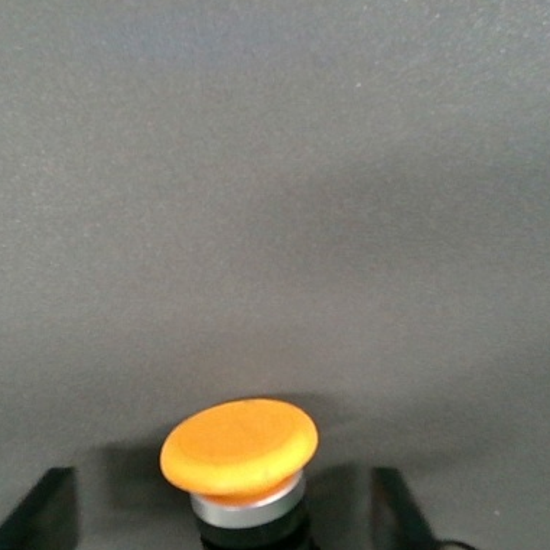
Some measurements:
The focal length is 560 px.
[request] Is the yellow-orange cap at (234, 452) more than 59 millimeters in width?
A. Yes B. No
[reply] B
[request] How far is the yellow-orange cap at (234, 452) from where the picture was taken?
A. 94 millimeters B. 277 millimeters C. 193 millimeters D. 134 millimeters
[reply] D
